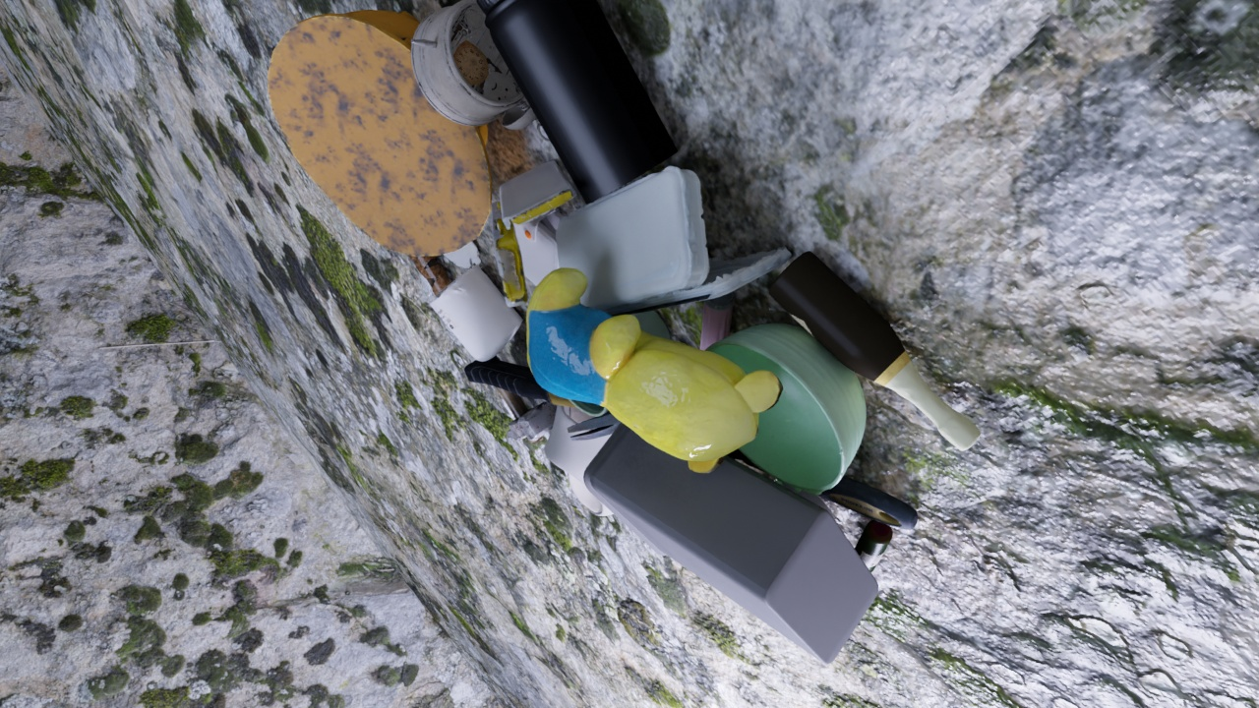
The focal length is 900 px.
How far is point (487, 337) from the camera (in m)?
1.19
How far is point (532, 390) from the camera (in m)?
1.01
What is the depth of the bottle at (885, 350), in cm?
67.1
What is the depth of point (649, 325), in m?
0.84
